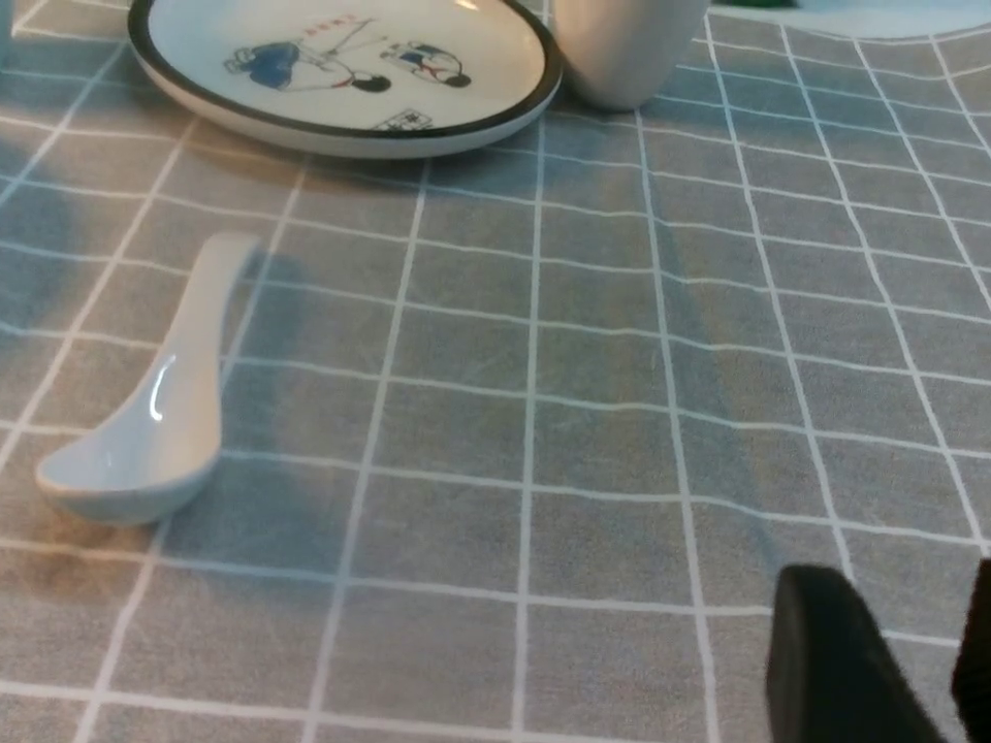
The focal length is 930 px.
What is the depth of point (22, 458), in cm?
26.1
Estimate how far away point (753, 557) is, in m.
0.28
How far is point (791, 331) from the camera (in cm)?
37.0
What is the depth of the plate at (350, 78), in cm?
40.2
